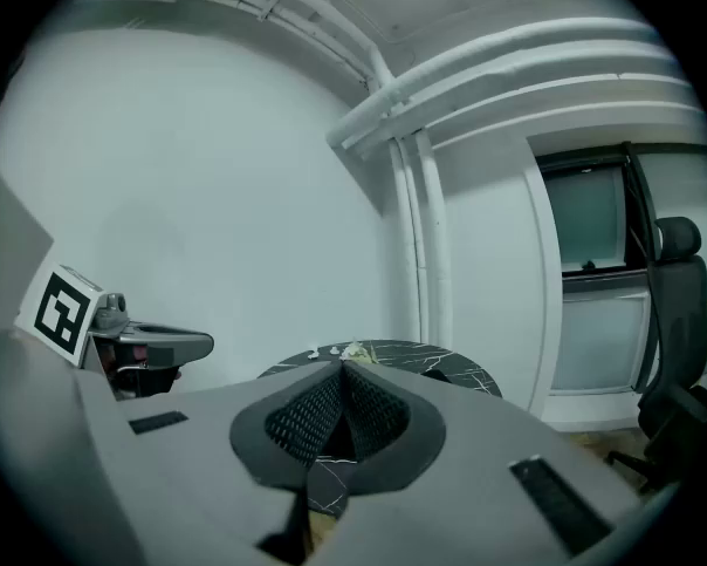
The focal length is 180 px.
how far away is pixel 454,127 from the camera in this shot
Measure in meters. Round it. About 0.85 m.
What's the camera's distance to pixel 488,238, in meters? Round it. About 0.87 m.
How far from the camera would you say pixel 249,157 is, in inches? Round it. About 25 in.
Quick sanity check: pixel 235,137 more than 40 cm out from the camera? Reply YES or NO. YES.
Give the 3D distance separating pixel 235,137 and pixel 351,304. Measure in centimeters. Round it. About 107 cm.
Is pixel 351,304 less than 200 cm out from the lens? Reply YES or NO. YES.
